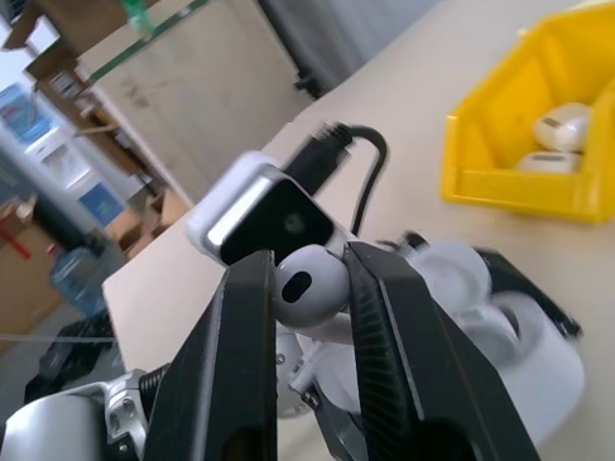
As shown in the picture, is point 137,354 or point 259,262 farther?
point 137,354

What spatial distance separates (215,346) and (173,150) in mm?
1045

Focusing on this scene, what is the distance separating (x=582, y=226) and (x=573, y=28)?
182 millimetres

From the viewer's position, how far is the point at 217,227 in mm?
190

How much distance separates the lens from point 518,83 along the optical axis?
0.393 metres

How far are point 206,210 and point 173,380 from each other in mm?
136

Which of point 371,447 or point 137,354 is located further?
point 137,354

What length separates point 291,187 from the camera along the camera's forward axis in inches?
7.57

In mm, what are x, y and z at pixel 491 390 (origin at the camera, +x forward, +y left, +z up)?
(64, -23, -20)

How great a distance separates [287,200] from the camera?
0.635ft

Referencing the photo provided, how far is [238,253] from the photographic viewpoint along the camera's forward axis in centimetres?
19.0

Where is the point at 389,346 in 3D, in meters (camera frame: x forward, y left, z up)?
(0.068, -0.011, -0.016)

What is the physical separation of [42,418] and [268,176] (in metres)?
0.190

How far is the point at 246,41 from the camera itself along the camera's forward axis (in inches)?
41.78

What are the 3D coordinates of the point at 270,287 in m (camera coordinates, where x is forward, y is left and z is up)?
(0.082, 0.006, -0.009)

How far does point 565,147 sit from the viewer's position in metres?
0.352

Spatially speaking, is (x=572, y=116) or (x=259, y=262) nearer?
(x=259, y=262)

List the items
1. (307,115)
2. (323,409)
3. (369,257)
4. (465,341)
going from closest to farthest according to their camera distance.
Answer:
(465,341), (369,257), (323,409), (307,115)

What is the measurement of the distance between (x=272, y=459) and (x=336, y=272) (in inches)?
1.64

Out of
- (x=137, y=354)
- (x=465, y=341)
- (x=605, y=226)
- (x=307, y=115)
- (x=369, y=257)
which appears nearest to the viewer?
(x=465, y=341)

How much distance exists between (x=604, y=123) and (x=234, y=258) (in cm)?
22.0

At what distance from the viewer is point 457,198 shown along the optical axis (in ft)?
1.203

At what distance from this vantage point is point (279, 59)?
110.7cm
